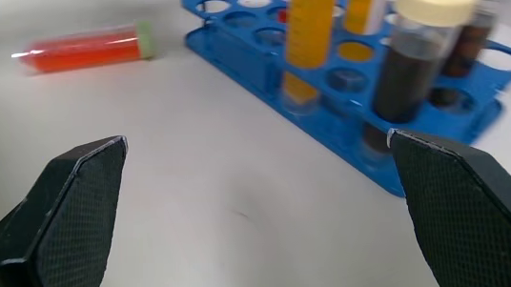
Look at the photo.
**Question:** Estimate how far from the lens the red tube is. Use inches. Format: JSON
**Answer:** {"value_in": 12.4}

**Question:** Would you mind estimating how wide the red tube is in inches? Format: JSON
**Answer:** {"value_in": 1.1}

**Question:** How long is the red tube at its longest point in inches? Format: JSON
**Answer:** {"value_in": 4.2}

